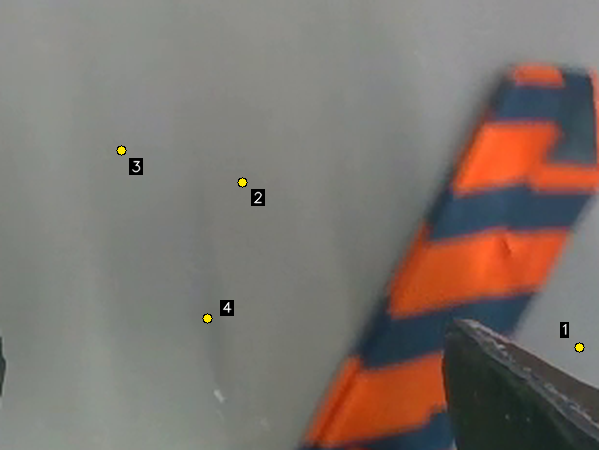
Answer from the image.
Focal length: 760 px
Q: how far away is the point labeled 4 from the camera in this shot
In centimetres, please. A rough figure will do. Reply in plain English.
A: Approximately 27 centimetres.
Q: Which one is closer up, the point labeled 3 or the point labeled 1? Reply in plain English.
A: The point labeled 3 is nearer.
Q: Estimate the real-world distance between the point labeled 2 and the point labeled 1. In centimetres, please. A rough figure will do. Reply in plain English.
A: It comes to 18 centimetres.
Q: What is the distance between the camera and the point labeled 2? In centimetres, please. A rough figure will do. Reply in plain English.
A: Somewhere near 28 centimetres.
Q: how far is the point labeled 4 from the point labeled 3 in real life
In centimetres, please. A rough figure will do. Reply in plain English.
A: It comes to 7 centimetres.
